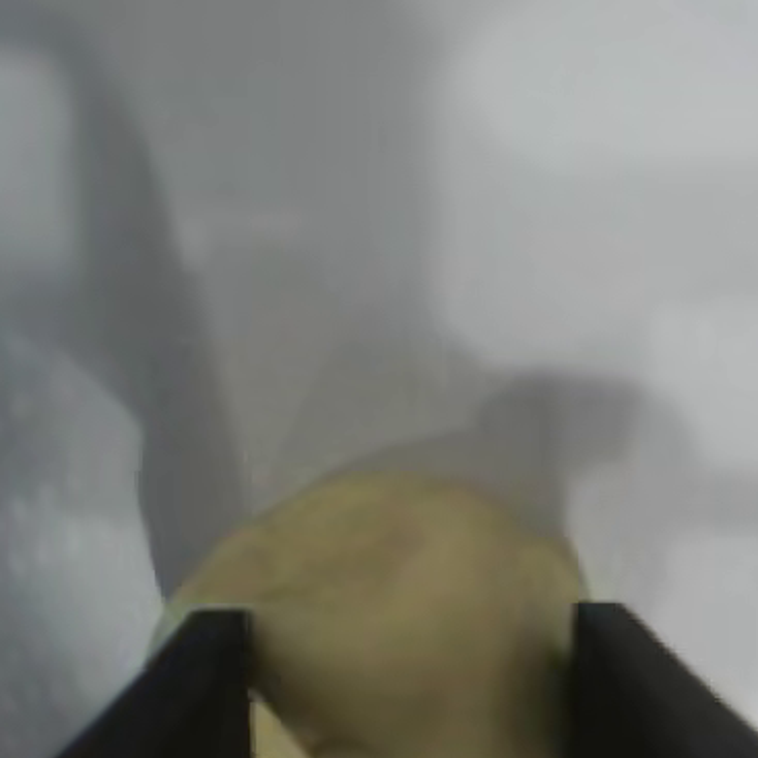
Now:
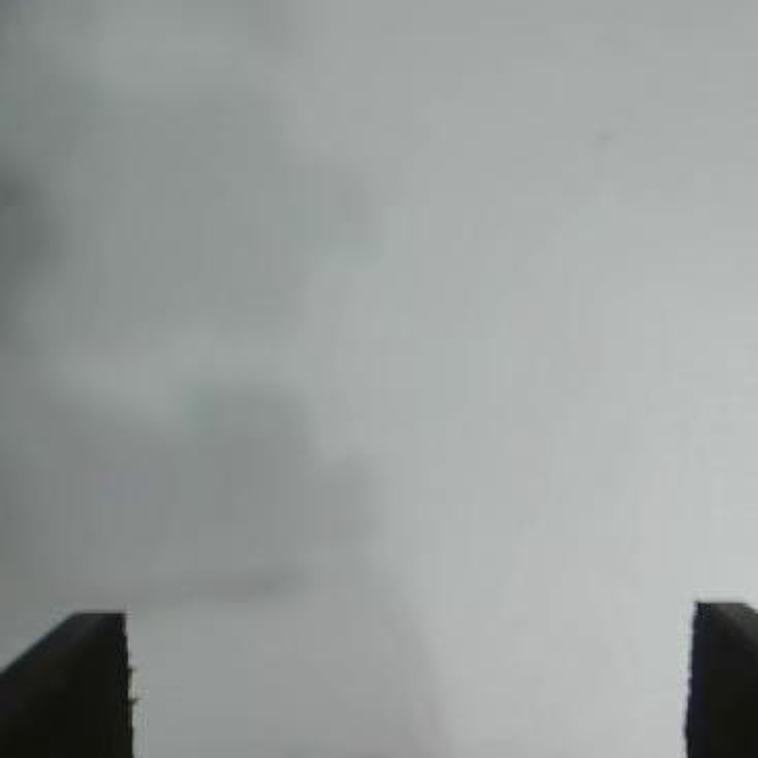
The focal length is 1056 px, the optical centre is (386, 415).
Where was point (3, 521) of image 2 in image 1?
out of view
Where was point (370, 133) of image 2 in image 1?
out of view
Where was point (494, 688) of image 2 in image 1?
out of view
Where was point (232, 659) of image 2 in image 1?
out of view
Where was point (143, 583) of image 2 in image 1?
out of view
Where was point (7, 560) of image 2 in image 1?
out of view
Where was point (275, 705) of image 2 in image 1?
out of view
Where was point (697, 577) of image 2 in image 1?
out of view
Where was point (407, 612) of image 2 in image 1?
out of view
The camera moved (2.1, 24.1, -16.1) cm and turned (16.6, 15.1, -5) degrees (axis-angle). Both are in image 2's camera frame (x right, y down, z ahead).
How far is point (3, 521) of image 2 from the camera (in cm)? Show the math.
Same point in image 1: out of view, so can't triangulate
Depth: about 33.2 cm
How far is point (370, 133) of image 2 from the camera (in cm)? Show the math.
Same point in image 1: out of view, so can't triangulate
Depth: about 31.2 cm
